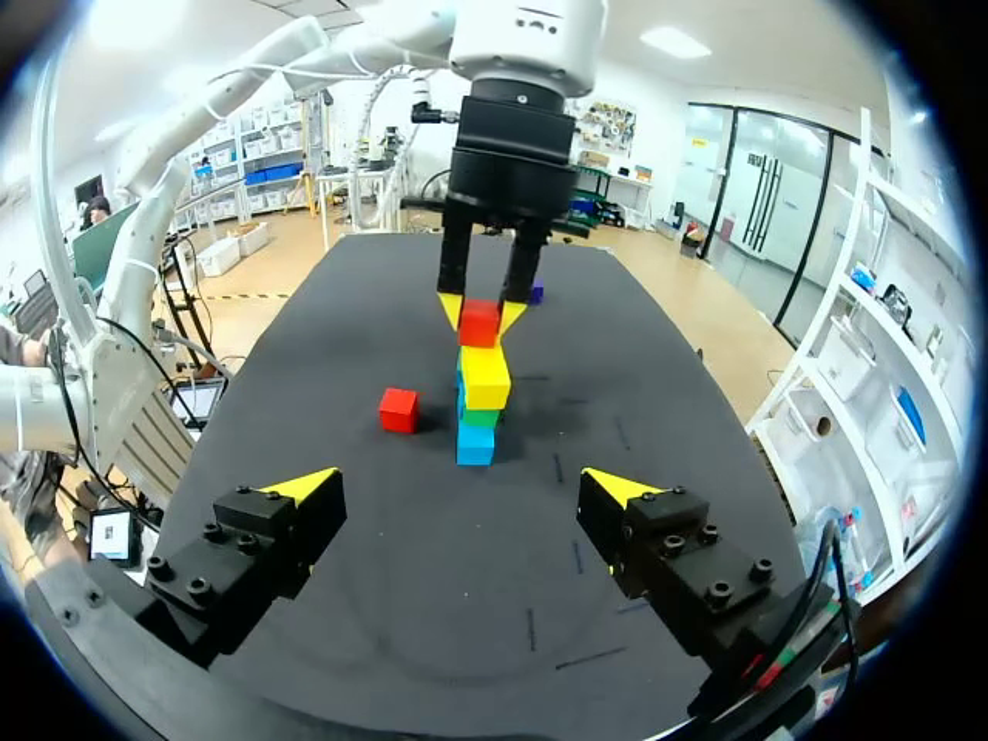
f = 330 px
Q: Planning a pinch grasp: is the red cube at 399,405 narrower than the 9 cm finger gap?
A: Yes
